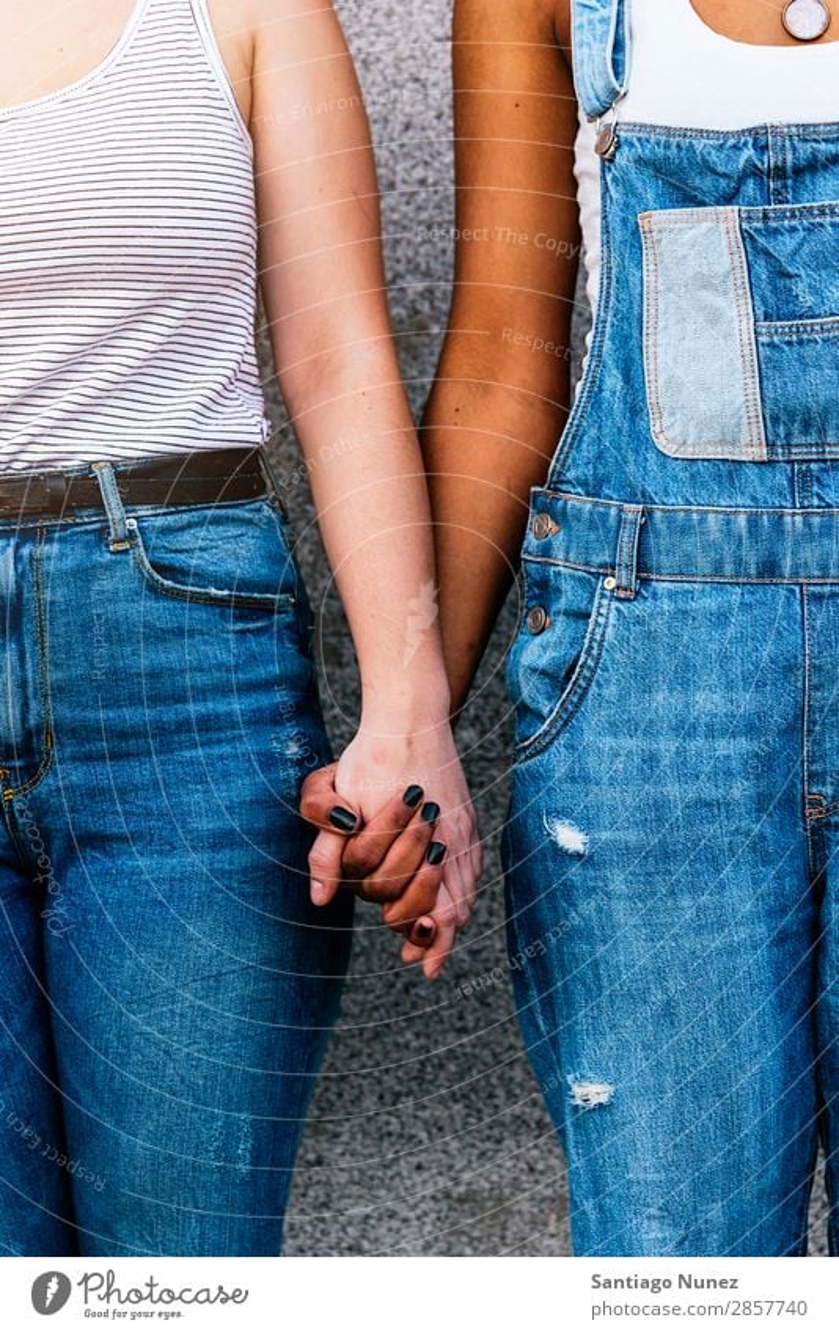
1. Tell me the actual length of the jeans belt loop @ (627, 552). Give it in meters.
0.052
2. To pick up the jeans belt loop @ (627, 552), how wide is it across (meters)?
0.011
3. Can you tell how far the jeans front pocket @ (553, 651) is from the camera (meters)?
1.135
